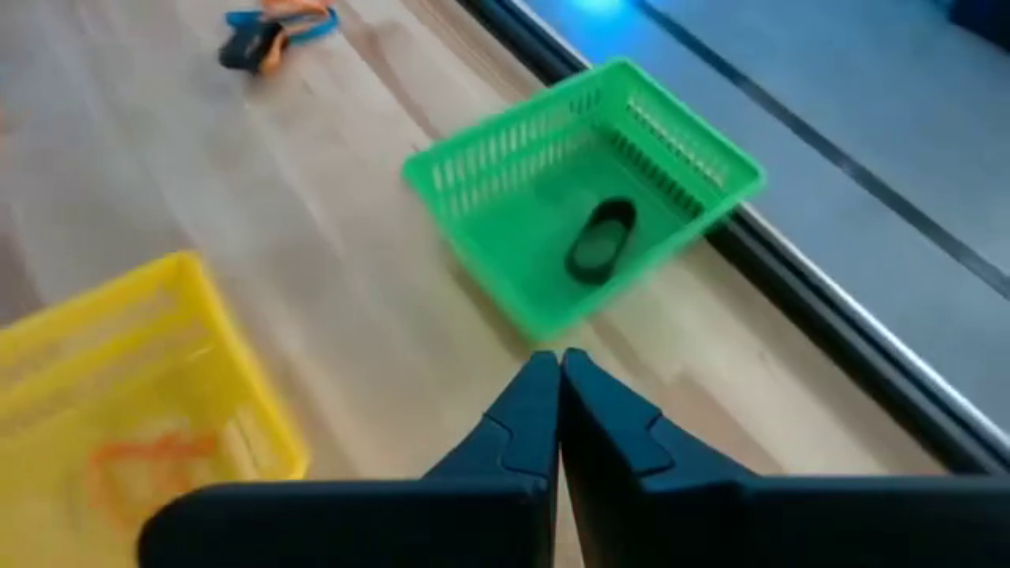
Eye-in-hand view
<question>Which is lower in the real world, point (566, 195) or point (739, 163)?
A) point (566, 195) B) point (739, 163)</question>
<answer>A) point (566, 195)</answer>
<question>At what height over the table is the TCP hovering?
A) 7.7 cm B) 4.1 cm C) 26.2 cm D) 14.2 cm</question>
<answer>D) 14.2 cm</answer>
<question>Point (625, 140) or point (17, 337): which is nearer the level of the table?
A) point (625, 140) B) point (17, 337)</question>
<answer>A) point (625, 140)</answer>
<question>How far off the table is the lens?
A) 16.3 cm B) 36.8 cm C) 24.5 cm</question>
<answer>C) 24.5 cm</answer>
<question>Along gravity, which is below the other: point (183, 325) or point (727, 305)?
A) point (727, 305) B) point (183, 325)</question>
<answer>A) point (727, 305)</answer>
